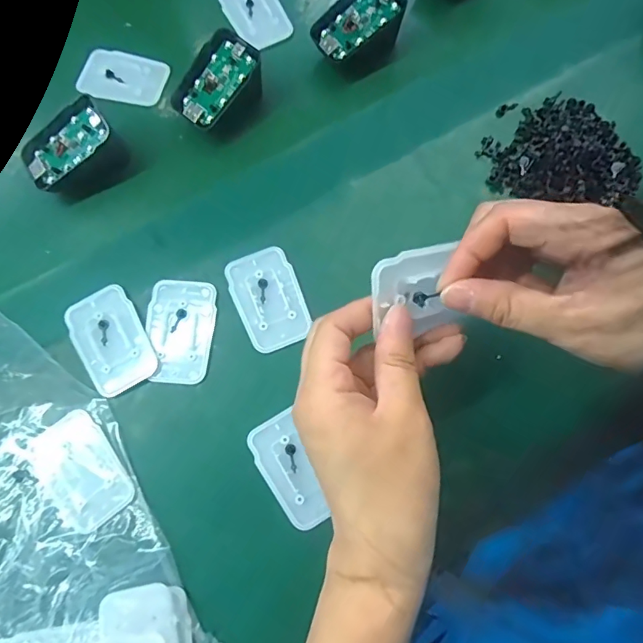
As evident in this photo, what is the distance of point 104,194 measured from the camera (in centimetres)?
36.0

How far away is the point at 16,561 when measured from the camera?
282 mm

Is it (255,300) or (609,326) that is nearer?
(609,326)

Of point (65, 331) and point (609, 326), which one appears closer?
point (609, 326)

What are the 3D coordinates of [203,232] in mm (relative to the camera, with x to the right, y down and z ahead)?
(-87, -66, 350)

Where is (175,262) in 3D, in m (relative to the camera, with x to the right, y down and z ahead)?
(-0.104, -0.043, 0.339)

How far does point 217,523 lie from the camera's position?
29.8 centimetres

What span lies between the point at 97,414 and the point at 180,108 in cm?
23.0

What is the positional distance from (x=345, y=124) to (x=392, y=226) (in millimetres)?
91

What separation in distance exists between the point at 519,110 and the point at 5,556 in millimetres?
463

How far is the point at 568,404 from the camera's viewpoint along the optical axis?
30.2cm

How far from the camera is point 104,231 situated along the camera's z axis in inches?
13.67

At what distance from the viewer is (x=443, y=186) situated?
35.3 centimetres

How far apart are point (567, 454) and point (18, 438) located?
0.348m

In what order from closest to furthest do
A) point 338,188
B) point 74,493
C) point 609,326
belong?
point 609,326, point 74,493, point 338,188

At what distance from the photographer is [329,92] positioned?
385 millimetres

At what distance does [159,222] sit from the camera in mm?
351

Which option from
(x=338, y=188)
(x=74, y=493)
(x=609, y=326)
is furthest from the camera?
(x=338, y=188)

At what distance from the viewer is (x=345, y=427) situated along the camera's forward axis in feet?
0.642

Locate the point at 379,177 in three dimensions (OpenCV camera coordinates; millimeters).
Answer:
(44, -108, 358)

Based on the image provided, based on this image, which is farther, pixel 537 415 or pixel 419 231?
pixel 419 231

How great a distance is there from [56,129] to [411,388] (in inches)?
12.45

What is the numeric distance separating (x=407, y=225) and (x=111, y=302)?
22.1 centimetres
